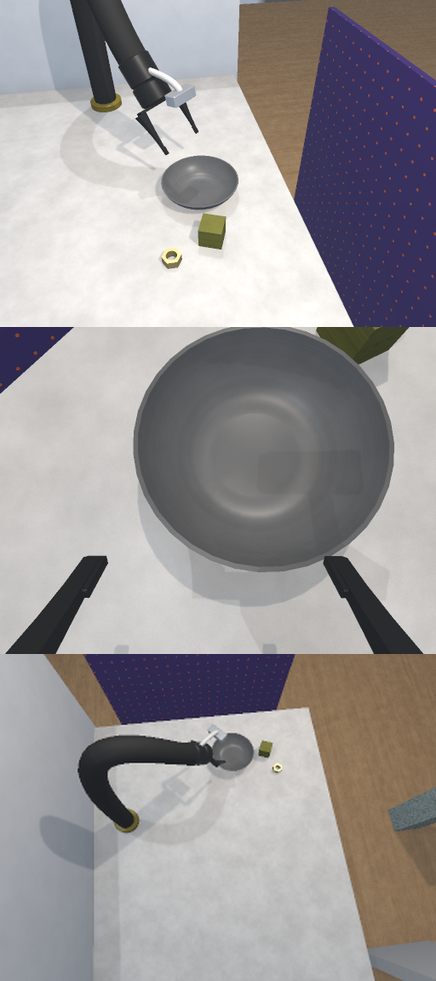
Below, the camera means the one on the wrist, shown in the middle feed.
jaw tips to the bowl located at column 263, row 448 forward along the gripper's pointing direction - 4 in
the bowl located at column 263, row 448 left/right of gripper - right
